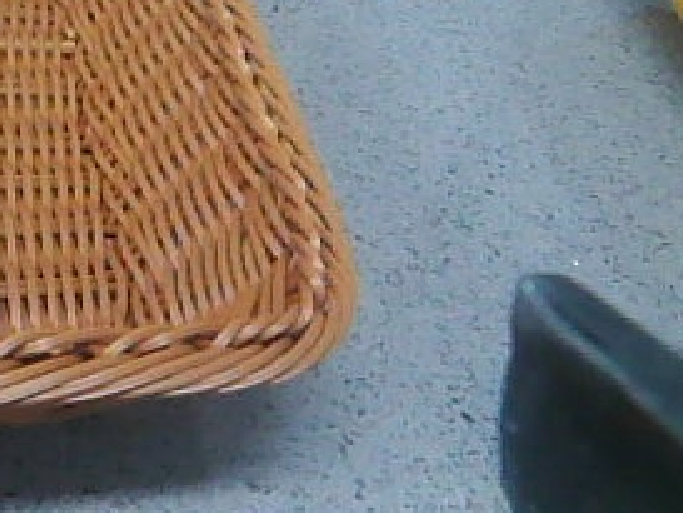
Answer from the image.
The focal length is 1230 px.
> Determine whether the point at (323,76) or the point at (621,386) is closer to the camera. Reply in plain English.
The point at (621,386) is closer to the camera.
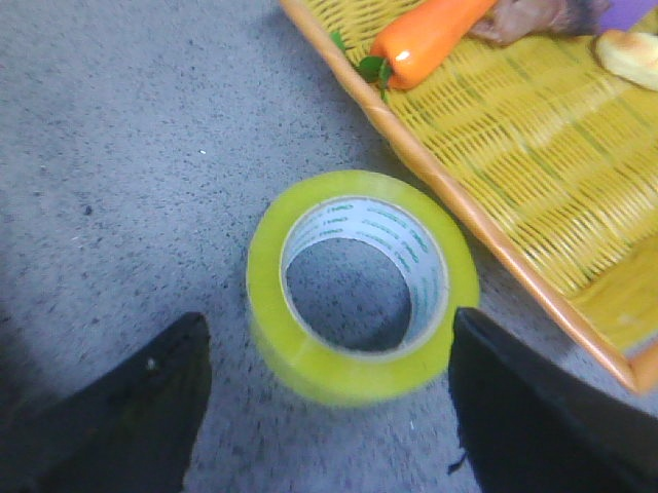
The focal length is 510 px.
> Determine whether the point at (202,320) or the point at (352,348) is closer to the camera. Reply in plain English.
The point at (202,320) is closer to the camera.
